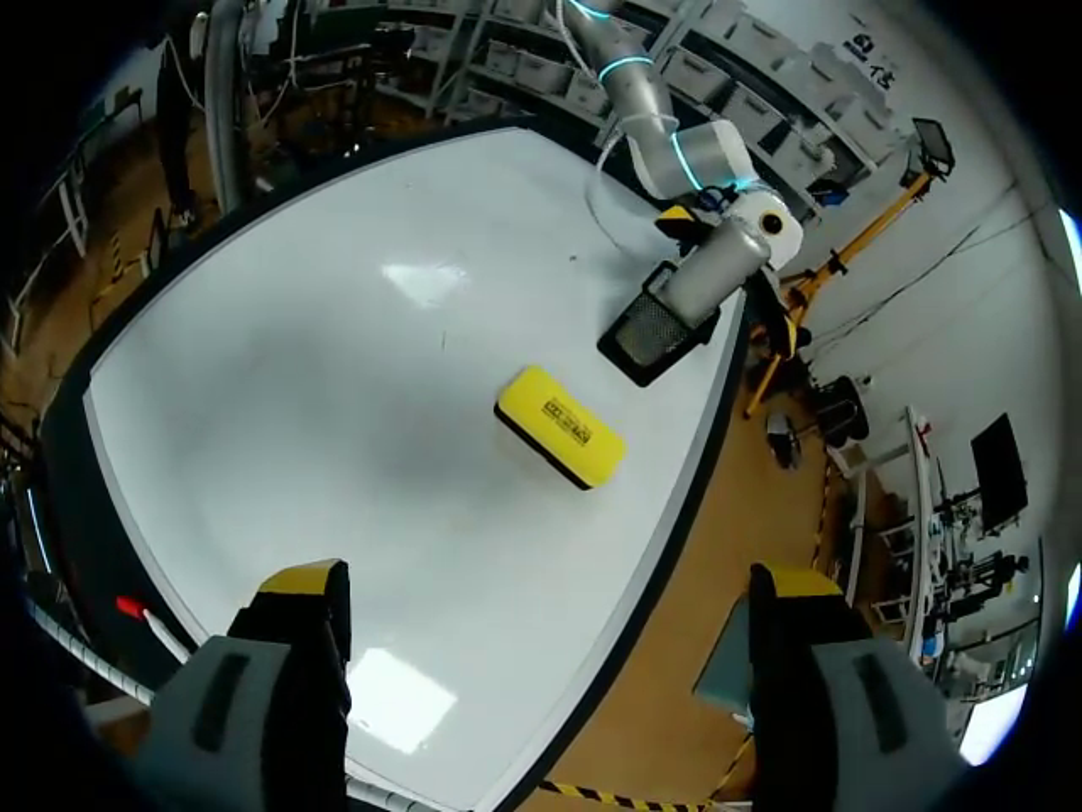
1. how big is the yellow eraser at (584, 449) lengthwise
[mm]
about 110 millimeters
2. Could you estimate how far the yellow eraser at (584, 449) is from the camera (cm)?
about 28.8 centimeters
